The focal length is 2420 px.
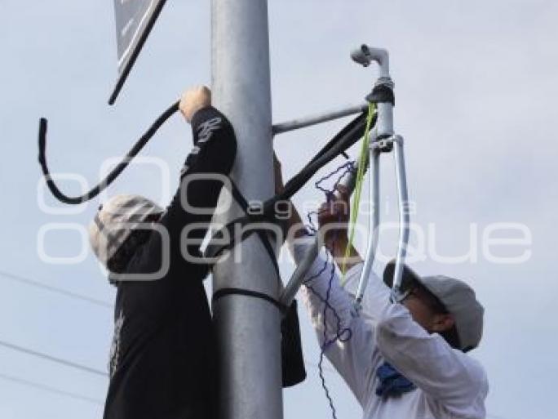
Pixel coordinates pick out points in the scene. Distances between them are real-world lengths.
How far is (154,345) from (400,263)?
0.79 metres

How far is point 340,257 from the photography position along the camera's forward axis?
27.1 ft

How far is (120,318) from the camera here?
7634 mm

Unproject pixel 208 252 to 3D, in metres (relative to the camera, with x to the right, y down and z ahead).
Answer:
(-0.22, 0.14, 7.62)

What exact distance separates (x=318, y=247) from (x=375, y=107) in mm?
481

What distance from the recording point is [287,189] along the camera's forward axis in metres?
7.59

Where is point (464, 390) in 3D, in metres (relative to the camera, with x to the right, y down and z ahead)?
(0.63, 0.62, 8.23)

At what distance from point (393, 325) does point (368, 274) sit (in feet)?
2.64

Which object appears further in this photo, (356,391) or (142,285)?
(356,391)

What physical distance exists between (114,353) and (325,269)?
4.83 ft

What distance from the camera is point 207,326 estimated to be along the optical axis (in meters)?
7.42

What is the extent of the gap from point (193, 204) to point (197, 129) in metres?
0.39

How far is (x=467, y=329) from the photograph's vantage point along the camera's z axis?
9188 mm

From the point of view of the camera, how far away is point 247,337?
7.30 meters

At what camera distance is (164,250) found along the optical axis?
744cm

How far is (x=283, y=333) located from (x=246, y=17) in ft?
3.55

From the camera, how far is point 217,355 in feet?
24.2

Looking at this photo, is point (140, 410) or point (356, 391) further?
point (356, 391)

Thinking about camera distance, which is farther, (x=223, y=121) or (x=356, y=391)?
(x=356, y=391)

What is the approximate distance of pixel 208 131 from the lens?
24.8ft

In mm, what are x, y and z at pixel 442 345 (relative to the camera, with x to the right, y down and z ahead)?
(550, 455, 8129)
